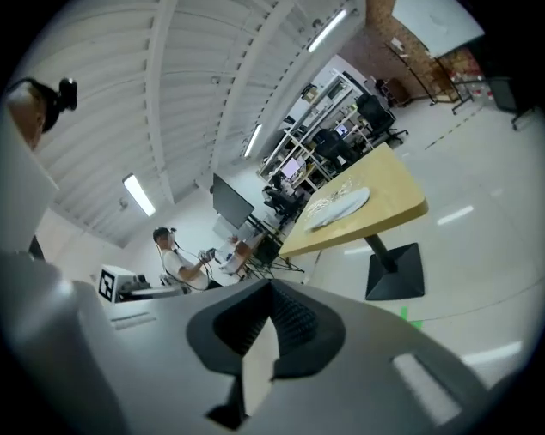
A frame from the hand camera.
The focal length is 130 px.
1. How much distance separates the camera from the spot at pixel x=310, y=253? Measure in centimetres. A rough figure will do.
178 cm
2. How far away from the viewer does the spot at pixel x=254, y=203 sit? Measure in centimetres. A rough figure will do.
396 cm
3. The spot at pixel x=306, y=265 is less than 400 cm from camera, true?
yes
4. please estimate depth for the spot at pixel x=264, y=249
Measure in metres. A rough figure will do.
2.71 m
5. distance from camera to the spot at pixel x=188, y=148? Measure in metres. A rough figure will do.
2.25 m
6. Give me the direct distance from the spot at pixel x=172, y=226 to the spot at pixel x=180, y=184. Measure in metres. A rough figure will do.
1.10 m
